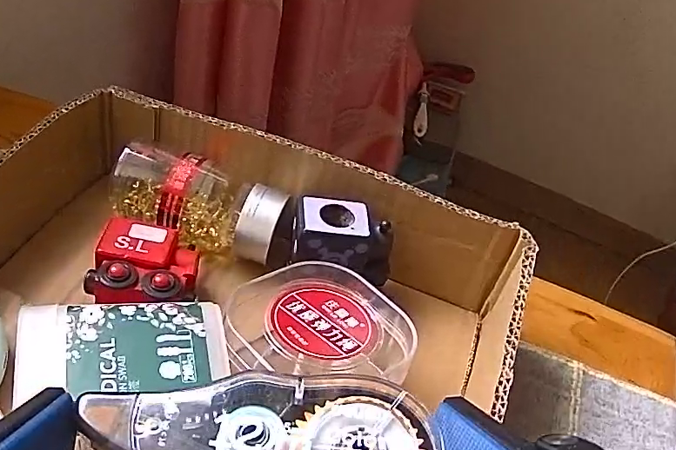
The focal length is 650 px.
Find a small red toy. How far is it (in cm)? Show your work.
Location: (140, 265)
Opposite edges: (95, 258), (198, 269)
Apparent size = √((198 - 95)² + (269 - 258)²) = 104 px
Actual size ≈ 5.0 cm
Depth = focal length · actual size / apparent size = 650 · 5.0 / 104 = 31.2 cm
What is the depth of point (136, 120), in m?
0.356
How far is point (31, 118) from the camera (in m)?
0.451
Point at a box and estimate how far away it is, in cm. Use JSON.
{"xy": [15, 238], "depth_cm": 32.6}
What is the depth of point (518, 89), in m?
1.207
